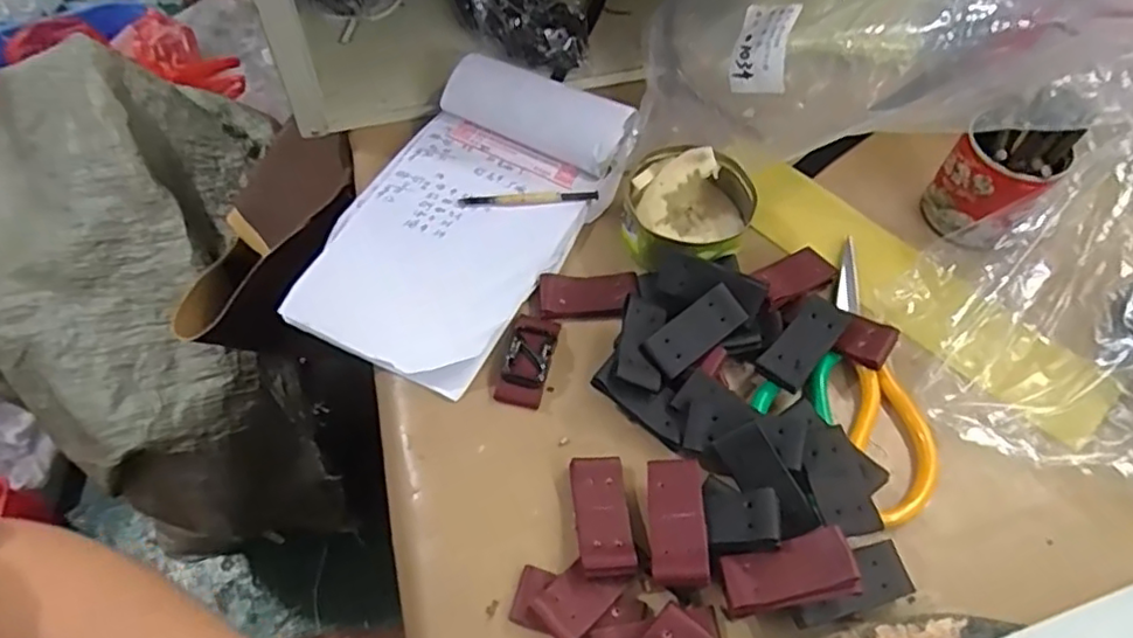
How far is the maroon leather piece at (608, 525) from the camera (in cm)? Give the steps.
Edge pixels: (594, 457), (611, 577)
Real size ≈ 6.2 cm
Apparent size = √((611 - 594)² + (577 - 457)²) = 121 px
Focal length ≈ 710 px
Distance = focal length · real size / apparent size = 710 · 6.2 / 121 = 36.4 cm
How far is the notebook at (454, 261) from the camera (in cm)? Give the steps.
Edge pixels: (568, 87), (359, 358)
Real size ≈ 22.6 cm
Apparent size = √((568 - 359)² + (358 - 87)²) = 342 px
Distance = focal length · real size / apparent size = 710 · 22.6 / 342 = 46.9 cm
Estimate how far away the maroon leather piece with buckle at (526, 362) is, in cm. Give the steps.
Edge pixels: (538, 317), (514, 405)
Real size ≈ 5.5 cm
Apparent size = √((538 - 514)² + (405 - 317)²) = 91 px
Distance = focal length · real size / apparent size = 710 · 5.5 / 91 = 42.9 cm
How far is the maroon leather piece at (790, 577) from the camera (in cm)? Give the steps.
Edge pixels: (724, 588), (853, 554)
Real size ≈ 6.3 cm
Apparent size = √((853 - 724)² + (588 - 554)²) = 133 px
Distance = focal length · real size / apparent size = 710 · 6.3 / 133 = 33.6 cm
